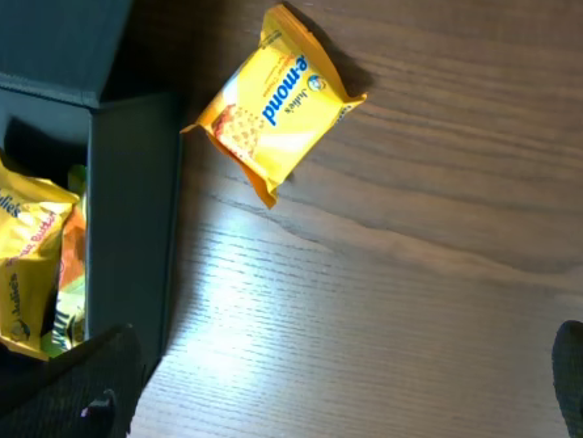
Suppose the yellow-orange packet at column 25, row 207 gets towed away from the crinkled yellow snack packet at column 282, row 102. Which side of the yellow-orange packet at column 25, row 207 is at the back, right or left? right
In a left-right flipped copy of this picture, which side would the crinkled yellow snack packet at column 282, row 102 be on relative to the yellow-orange packet at column 25, row 207, right or left? left
Scanning the photo bottom row first and moving up, which gets encountered later, the crinkled yellow snack packet at column 282, row 102 or the yellow-orange packet at column 25, row 207? the crinkled yellow snack packet
